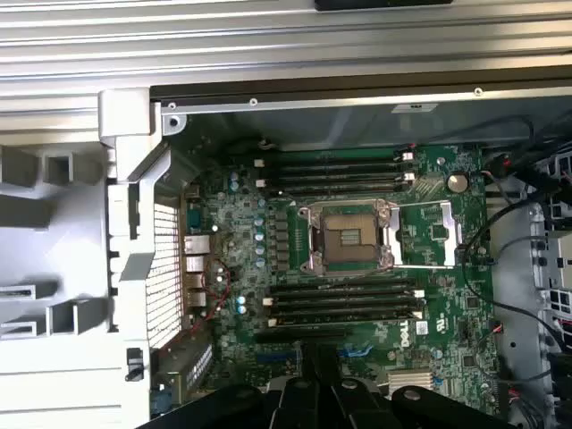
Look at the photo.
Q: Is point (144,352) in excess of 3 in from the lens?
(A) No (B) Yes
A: (B) Yes
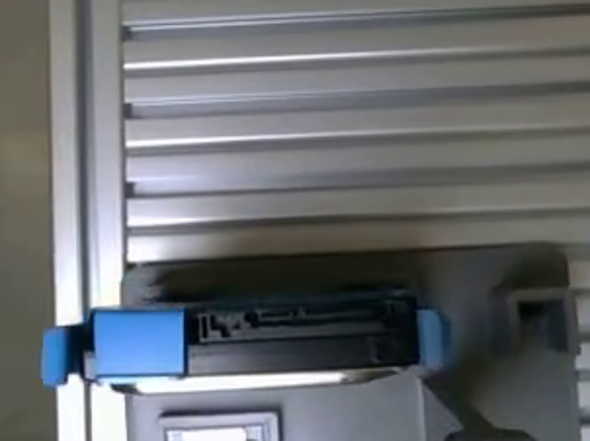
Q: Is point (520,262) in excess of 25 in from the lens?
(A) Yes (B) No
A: (B) No
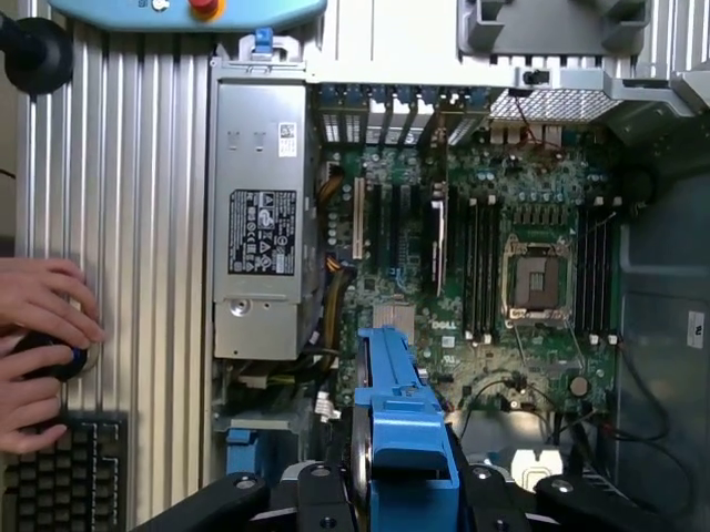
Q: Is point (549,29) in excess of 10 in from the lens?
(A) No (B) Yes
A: (B) Yes
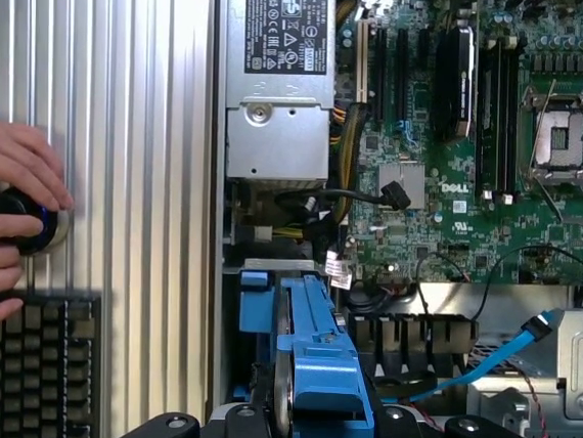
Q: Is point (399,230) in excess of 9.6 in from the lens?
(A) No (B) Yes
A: (B) Yes
